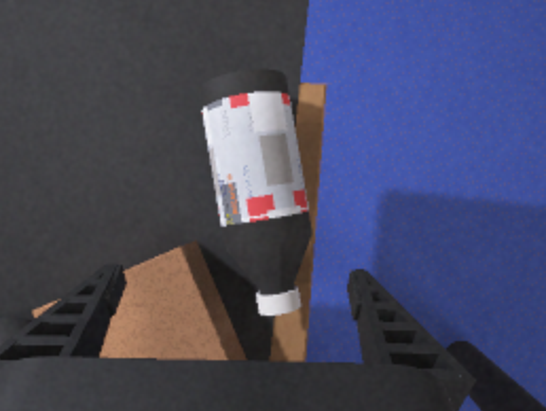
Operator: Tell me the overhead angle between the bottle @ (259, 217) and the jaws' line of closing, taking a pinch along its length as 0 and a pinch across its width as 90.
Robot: 79 deg
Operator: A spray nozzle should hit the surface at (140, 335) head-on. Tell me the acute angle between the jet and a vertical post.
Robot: 0 deg
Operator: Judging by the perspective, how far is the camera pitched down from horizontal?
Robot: 86 deg
